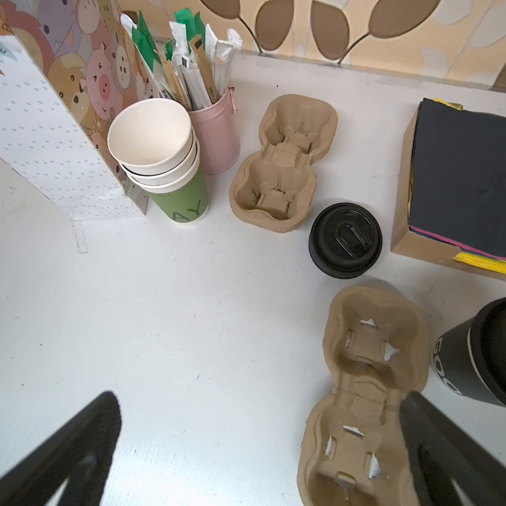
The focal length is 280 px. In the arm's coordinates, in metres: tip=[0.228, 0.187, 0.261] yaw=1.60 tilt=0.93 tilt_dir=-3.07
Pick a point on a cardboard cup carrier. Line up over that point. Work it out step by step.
Cardboard cup carrier: at (371, 350)
Spot straight below the gripper: (269, 400)
Offset right in the image ≈ 0.120 m
Offset up in the image ≈ 0.049 m
Image right, in the arm's axes = (cos(yaw), sin(yaw)) = (cos(1.60), sin(1.60)) = (-0.029, 1.000)
Image up, in the arm's axes = (-sin(yaw), cos(yaw)) = (-1.000, -0.029)
Move = offset right · image right + offset up · image up = 0.120 · (-0.029, 1.000) + 0.049 · (-1.000, -0.029) = (-0.052, 0.119) m
Target = tip + move = (0.228, 0.187) + (-0.052, 0.119) = (0.176, 0.306) m
Distance to move = √((-0.052)² + 0.119²) = 0.130 m
Lined up before moving (within 0.02 m)? 0.130 ≥ 0.02, so no
